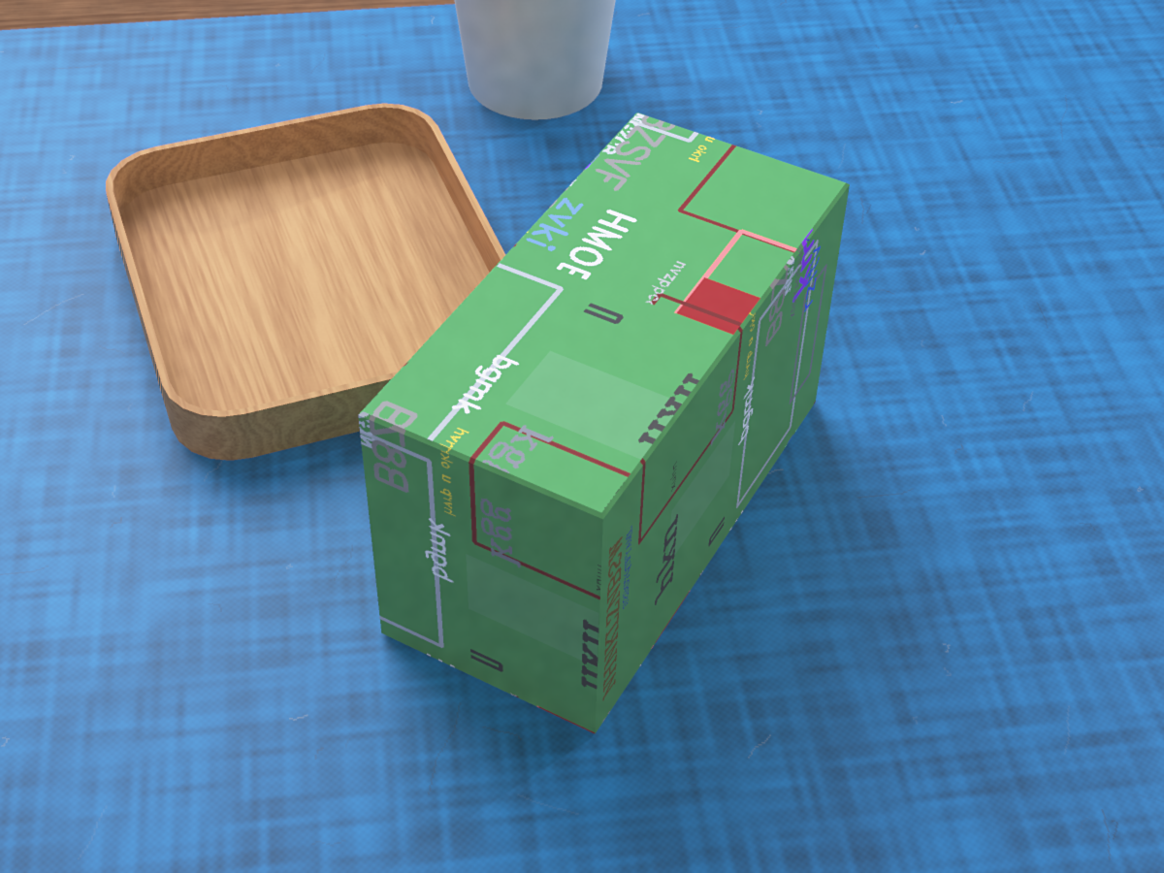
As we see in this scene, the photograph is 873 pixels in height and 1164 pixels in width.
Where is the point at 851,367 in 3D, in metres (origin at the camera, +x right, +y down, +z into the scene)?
(0.077, -0.020, 0.500)

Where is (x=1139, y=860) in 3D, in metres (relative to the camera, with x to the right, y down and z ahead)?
(0.124, 0.095, 0.389)

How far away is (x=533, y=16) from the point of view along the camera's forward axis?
54.7 cm

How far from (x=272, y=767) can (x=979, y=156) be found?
12.27 inches

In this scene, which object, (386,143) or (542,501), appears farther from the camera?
(386,143)

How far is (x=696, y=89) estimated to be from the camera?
0.595 meters

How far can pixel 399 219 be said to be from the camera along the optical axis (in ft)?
1.766

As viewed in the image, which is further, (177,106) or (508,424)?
(177,106)

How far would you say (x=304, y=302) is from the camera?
1.676ft

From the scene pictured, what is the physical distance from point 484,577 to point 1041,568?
15.1 cm

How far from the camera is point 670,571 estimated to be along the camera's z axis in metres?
0.417

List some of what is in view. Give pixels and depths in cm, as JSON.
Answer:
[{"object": "tray", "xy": [294, 269], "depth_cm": 52.1}]

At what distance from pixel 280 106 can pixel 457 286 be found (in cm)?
11.4

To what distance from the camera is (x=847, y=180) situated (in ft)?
1.839

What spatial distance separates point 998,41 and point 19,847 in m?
0.426

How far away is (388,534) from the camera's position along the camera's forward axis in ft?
1.310

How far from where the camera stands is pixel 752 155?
44.0 centimetres

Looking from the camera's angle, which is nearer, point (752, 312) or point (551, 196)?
point (752, 312)
